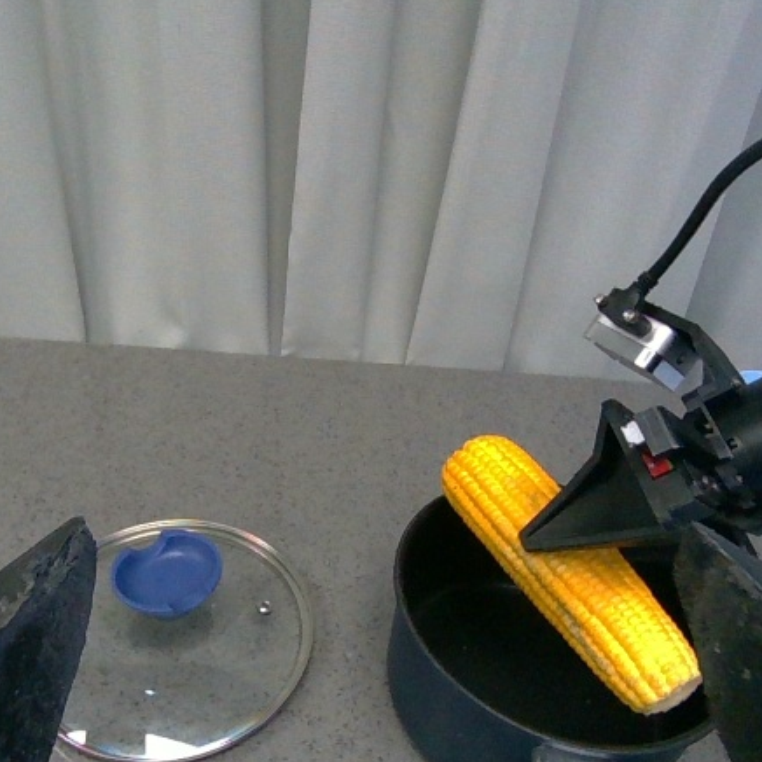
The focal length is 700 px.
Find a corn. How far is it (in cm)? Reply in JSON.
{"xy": [589, 593], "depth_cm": 30.2}
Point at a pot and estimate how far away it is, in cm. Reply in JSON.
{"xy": [544, 745], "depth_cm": 29.3}
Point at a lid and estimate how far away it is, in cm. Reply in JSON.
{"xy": [198, 651], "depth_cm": 40.9}
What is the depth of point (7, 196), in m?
0.62
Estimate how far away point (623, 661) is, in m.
0.28
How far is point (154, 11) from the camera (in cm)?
53.7
